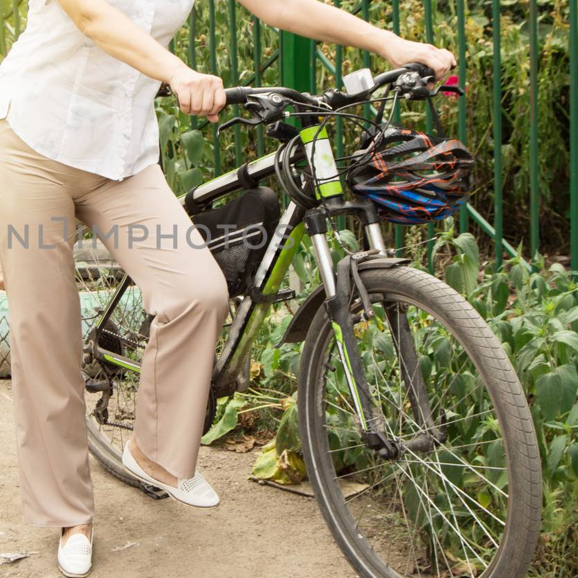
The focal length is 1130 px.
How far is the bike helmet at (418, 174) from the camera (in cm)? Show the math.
Edges: (346, 176), (472, 176)
Real span ~ 28.0 cm
Apparent span = 472 - 346 = 126 px
Distance = focal length * real span / apparent span = 1130 * 28.0 / 126 = 251.1 cm
